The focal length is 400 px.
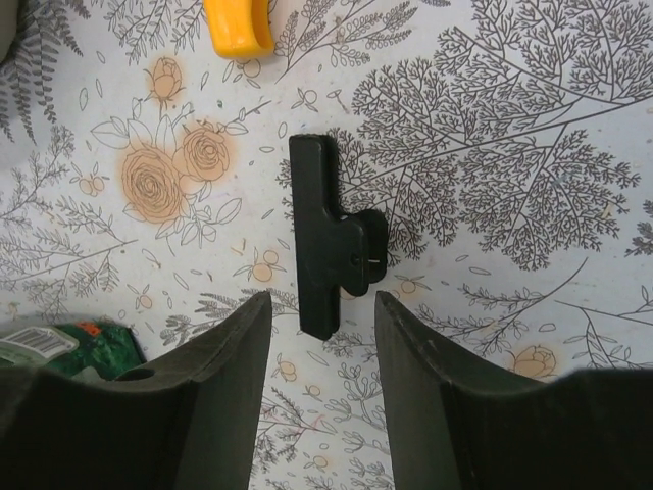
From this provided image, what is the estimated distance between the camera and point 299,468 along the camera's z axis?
0.849 feet

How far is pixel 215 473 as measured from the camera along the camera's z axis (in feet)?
0.255

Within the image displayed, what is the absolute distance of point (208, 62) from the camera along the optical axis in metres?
0.184

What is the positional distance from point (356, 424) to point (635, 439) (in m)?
0.217

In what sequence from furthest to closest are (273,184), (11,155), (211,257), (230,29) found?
(11,155) → (211,257) → (273,184) → (230,29)

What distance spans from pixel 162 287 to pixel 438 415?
0.212 m

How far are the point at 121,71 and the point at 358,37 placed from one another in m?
0.123

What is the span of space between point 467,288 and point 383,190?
0.059m

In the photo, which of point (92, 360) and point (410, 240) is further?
point (92, 360)

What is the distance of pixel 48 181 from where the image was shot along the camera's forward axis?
0.242 metres

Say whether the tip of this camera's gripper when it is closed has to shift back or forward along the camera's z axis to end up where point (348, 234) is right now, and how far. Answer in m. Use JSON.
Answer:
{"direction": "forward", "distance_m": 0.022}

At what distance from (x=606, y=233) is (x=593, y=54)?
2.62 inches

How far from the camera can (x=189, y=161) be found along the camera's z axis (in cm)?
20.6

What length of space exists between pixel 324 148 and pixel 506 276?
0.096 metres

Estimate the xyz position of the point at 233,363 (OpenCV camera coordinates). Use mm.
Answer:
(-21, 25, 88)

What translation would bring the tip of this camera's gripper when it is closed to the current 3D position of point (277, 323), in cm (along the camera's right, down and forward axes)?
(-2.6, 2.2, 7.4)

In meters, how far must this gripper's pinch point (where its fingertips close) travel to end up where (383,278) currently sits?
0.052

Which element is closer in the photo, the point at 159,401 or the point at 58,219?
the point at 159,401

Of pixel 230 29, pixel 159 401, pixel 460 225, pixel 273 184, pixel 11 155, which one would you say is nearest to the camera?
pixel 159 401

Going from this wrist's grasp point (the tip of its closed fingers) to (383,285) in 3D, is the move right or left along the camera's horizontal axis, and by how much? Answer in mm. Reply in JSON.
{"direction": "right", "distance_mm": 29}

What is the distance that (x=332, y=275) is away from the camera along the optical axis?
0.186m

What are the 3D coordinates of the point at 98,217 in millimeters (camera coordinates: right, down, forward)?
(-138, -19, 239)

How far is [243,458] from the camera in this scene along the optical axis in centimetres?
10.1

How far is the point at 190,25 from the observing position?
0.180 metres

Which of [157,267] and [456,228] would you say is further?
[157,267]

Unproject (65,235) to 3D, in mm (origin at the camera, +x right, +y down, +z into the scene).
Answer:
(-167, -9, 253)

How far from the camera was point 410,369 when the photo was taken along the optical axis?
3.40 inches
